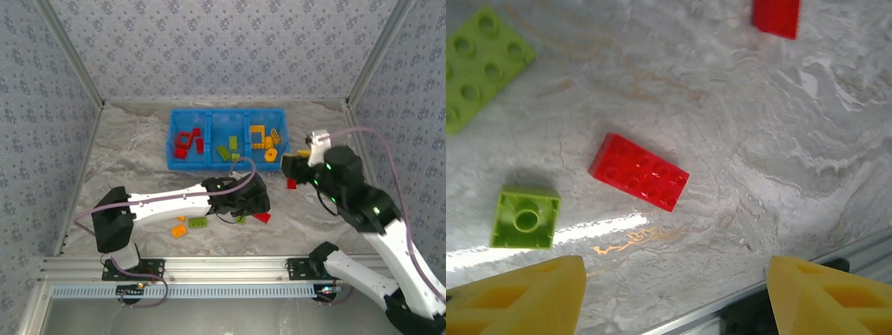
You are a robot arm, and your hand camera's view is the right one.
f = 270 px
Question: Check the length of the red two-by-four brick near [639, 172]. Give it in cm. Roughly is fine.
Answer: 7 cm

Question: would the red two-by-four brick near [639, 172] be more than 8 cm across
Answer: no

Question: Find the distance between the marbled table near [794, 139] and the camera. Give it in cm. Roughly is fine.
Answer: 28 cm

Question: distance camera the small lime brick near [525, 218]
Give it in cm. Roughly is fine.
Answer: 16 cm

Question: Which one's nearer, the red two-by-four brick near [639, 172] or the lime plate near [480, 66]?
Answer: the lime plate

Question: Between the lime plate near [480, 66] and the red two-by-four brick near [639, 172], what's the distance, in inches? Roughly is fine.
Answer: 4 in

